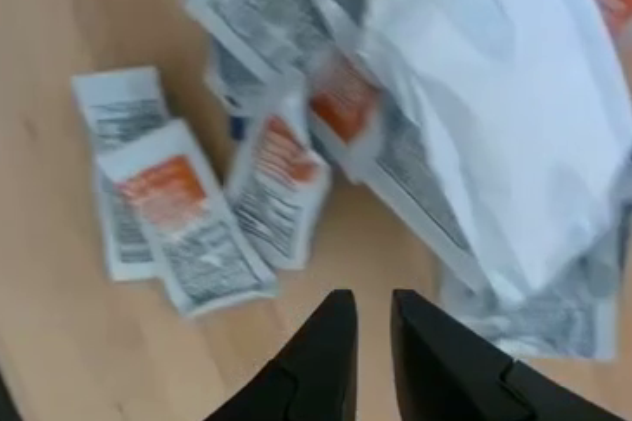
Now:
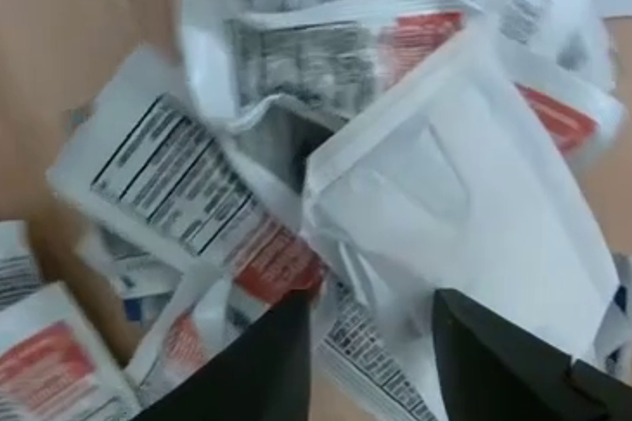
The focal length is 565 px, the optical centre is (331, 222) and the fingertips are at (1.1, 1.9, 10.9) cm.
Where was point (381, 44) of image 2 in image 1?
out of view
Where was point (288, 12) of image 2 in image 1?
out of view
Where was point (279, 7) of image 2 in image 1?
out of view
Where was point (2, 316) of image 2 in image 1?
[135, 146]
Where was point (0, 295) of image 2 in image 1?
[133, 130]
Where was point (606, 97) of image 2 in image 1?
out of view
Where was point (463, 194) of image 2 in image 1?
[506, 32]
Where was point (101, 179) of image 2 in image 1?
out of view
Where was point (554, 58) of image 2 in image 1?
out of view
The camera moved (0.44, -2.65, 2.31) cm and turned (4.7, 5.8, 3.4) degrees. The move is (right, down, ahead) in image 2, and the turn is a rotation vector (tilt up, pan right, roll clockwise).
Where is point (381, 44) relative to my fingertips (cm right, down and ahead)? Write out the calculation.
In image 1: out of view, so can't triangulate
Depth by eye ≈ 9.9 cm
Right of the camera = (x - centre x) * depth / focal length = (381 - 331) * 9.9 / 565 = 0.9 cm
Down from the camera = (y - centre y) * depth / focal length = (44 - 222) * 9.9 / 565 = -3.1 cm
Offset = (right, down, depth) - fingertips = (0.9, -3.1, 9.9) - (1.1, 1.9, 10.9) = (-0.2, -5.0, -1.0) cm
Between the fingers? no
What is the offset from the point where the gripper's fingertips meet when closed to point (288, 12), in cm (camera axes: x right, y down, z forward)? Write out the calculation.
In image 1: out of view, so can't triangulate
Depth by eye ≈ 9.9 cm
Right of the camera = (x - centre x) * depth / focal length = (288 - 331) * 9.9 / 565 = -0.8 cm
Down from the camera = (y - centre y) * depth / focal length = (12 - 222) * 9.9 / 565 = -3.7 cm
Offset = (right, down, depth) - fingertips = (-0.8, -3.7, 9.9) - (1.1, 1.9, 10.9) = (-1.9, -5.6, -1.0) cm
Between the fingers? no
